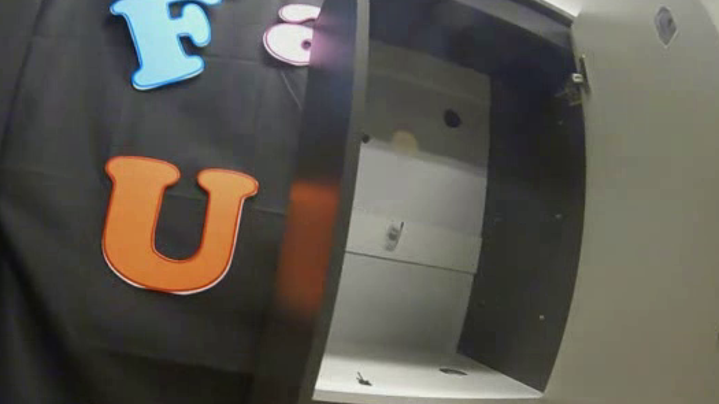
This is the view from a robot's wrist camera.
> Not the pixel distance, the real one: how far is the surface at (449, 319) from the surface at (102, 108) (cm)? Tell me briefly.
Approximately 82.4 cm.
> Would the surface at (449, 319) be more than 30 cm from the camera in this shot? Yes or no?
Yes
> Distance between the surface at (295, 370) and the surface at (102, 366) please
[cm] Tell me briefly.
The distance is about 51.3 cm.
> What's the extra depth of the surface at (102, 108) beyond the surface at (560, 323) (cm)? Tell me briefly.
The gap is 24.0 cm.
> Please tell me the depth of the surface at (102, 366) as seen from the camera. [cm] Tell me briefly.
Close to 67.1 cm.
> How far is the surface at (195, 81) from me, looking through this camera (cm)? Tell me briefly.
The camera is 86.3 cm from the surface at (195, 81).
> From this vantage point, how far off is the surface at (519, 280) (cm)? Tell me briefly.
The depth is 65.3 cm.
